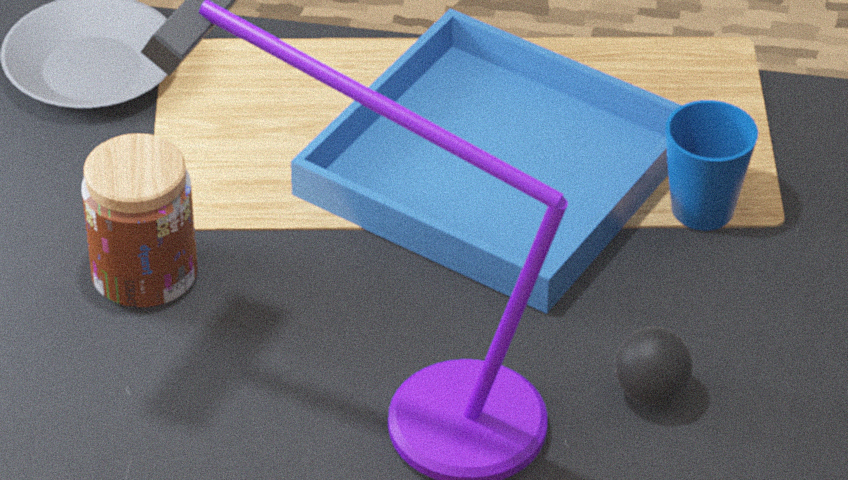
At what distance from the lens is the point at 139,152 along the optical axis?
1.878 metres

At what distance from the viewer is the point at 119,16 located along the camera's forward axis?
215.0cm

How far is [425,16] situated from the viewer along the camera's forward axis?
3479 millimetres

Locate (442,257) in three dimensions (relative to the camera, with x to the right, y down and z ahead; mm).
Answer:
(14, 13, 1948)

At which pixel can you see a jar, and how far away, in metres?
(139, 220), 1.853 metres

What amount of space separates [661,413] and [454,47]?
1.427ft

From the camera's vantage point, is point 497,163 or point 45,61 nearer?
point 497,163

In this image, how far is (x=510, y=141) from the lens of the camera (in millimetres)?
2053

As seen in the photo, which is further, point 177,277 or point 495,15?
point 495,15

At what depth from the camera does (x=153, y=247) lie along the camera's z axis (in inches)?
73.75

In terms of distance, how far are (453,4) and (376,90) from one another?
57.71 inches

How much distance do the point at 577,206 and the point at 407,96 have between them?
188 millimetres

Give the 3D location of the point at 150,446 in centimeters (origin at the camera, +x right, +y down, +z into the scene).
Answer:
(-19.6, 14.8, 182.0)

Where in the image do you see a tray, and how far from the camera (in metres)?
[515, 122], 2.070 metres

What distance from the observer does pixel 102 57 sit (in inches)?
83.75

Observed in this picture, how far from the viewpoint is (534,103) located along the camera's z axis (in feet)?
6.850

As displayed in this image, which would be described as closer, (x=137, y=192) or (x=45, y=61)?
(x=137, y=192)

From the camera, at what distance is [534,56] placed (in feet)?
6.857

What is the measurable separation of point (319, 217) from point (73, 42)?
301 mm
